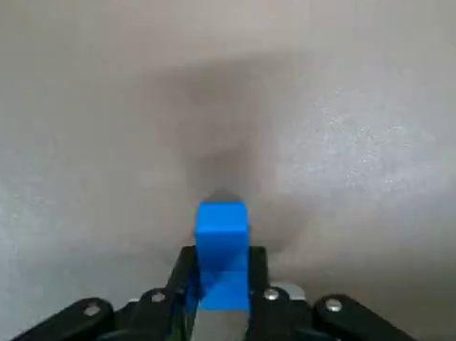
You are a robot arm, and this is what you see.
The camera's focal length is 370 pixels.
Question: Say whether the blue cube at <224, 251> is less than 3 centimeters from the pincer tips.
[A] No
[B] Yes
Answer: B

